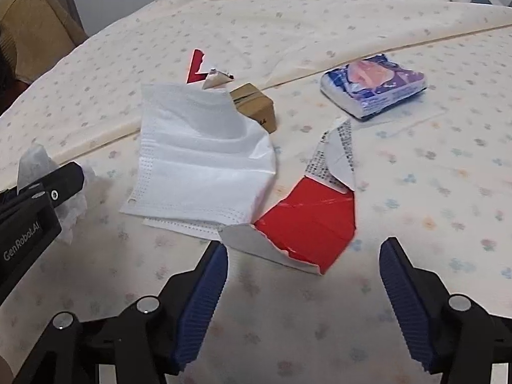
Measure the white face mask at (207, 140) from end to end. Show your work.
True span ≈ 8.4 cm
Endpoints: (191, 235), (216, 88)
Span in pixels = √((216 − 191)² + (235 − 88)²) = 149 px
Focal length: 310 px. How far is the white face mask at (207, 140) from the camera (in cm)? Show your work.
Depth = focal length × true span / span in pixels = 310 × 8.4 / 149 = 17.5 cm
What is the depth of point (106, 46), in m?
0.370
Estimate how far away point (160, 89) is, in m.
0.179
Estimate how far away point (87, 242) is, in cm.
16.0
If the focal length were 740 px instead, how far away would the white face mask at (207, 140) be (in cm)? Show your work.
Depth = focal length × true span / span in pixels = 740 × 8.4 / 149 = 41.7 cm
